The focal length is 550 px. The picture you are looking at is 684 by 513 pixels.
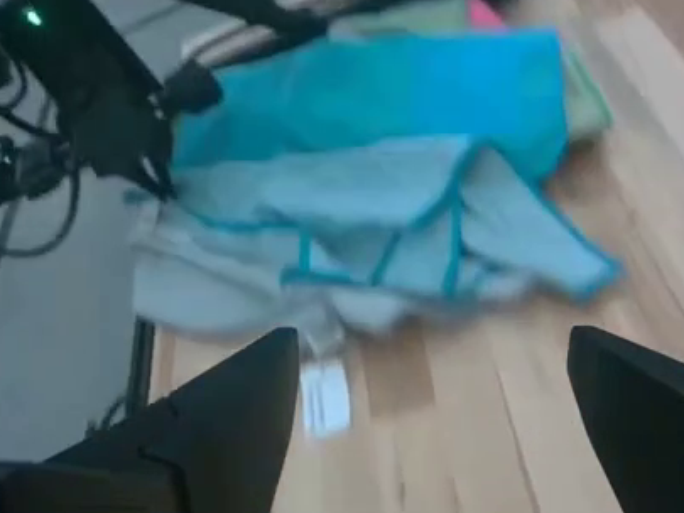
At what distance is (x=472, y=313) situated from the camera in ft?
1.259

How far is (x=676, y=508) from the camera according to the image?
0.071 m

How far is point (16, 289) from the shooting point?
199.0cm

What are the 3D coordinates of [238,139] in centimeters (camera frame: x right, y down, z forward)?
(-9.7, -11.1, 52.6)

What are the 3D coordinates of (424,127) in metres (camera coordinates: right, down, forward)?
(0.066, -0.102, 0.427)

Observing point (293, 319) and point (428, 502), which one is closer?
point (428, 502)

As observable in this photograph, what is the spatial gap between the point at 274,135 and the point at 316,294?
0.174 meters

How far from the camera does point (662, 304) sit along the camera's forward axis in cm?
33.5

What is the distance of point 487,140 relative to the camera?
395 millimetres

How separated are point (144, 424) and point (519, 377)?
0.317 meters

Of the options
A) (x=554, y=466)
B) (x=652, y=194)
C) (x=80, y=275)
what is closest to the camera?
(x=554, y=466)

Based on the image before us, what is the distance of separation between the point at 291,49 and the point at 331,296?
0.307 m

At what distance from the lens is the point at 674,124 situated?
401 millimetres

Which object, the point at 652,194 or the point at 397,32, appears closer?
the point at 652,194

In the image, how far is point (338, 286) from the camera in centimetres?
40.9

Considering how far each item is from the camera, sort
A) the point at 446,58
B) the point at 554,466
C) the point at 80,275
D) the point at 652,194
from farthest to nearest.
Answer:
the point at 80,275 → the point at 446,58 → the point at 652,194 → the point at 554,466

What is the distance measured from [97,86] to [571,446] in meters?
0.436

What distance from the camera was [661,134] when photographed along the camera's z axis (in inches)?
15.80

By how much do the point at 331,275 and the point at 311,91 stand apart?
6.93 inches

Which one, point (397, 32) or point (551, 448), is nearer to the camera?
point (551, 448)

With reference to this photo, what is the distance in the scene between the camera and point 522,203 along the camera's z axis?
390 millimetres

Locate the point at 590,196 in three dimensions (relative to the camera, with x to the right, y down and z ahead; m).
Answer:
(0.186, -0.045, 0.397)

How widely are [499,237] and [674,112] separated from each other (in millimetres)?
180
